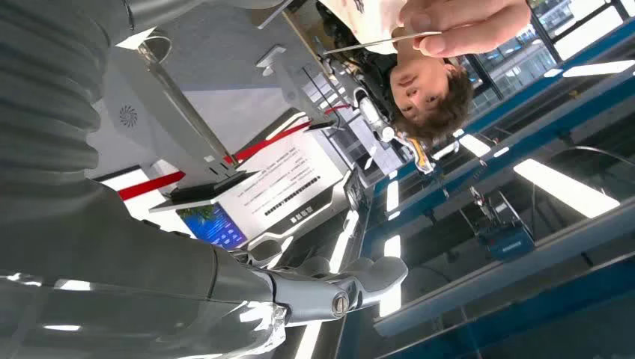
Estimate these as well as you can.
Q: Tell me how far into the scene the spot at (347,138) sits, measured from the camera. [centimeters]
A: The spot at (347,138) sits about 712.1 centimeters away.
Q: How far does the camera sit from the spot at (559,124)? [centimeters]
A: The camera is 376.0 centimeters from the spot at (559,124).
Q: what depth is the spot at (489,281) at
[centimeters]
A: Estimated at 221.1 centimeters.
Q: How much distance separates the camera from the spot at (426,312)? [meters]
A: Approximately 2.429 meters.
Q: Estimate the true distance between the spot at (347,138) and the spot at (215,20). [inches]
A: Close to 192.6 inches.
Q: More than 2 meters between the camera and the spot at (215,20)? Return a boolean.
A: True
